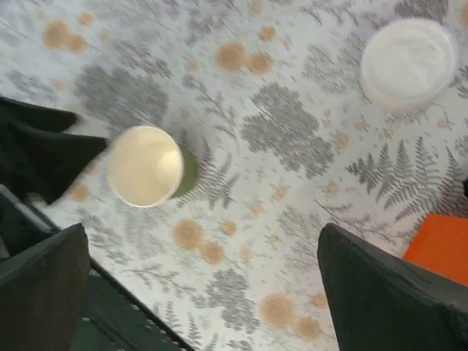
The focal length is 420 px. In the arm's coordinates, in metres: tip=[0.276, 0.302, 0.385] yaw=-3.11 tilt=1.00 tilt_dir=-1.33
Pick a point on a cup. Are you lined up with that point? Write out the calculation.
Cup: at (151, 164)
Spot straight below the gripper: (302, 221)
Offset right in the image ~ -0.152 m
Offset up in the image ~ 0.065 m
Image right, in the arm's axes = (cos(yaw), sin(yaw)) = (cos(-3.11), sin(-3.11)) = (-1.000, -0.032)
Image up, in the arm's axes = (-sin(yaw), cos(yaw)) = (0.032, -1.000)
Move = offset right * image right + offset up * image up = -0.152 * (-1.000, -0.032) + 0.065 * (0.032, -1.000) = (0.154, -0.060) m
New position = tip + move = (0.276, 0.302) + (0.154, -0.060) = (0.430, 0.242) m
Distance to move = sqrt(0.154**2 + (-0.060)**2) = 0.165 m
Lined up (within 0.02 m)? 0.165 >= 0.02, so no
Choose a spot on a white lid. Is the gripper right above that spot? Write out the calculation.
White lid: at (411, 60)
Spot straight below the gripper: (302, 221)
Offset right in the image ~ 0.123 m
Offset up in the image ~ 0.168 m
Image right, in the arm's axes = (cos(yaw), sin(yaw)) = (cos(-3.11), sin(-3.11)) = (-1.000, -0.032)
Image up, in the arm's axes = (-sin(yaw), cos(yaw)) = (0.032, -1.000)
Move = offset right * image right + offset up * image up = 0.123 * (-1.000, -0.032) + 0.168 * (0.032, -1.000) = (-0.118, -0.172) m
New position = tip + move = (0.276, 0.302) + (-0.118, -0.172) = (0.158, 0.130) m
Distance to move = sqrt((-0.118)**2 + (-0.172)**2) = 0.209 m
Lined up (within 0.02 m)? 0.209 >= 0.02, so no
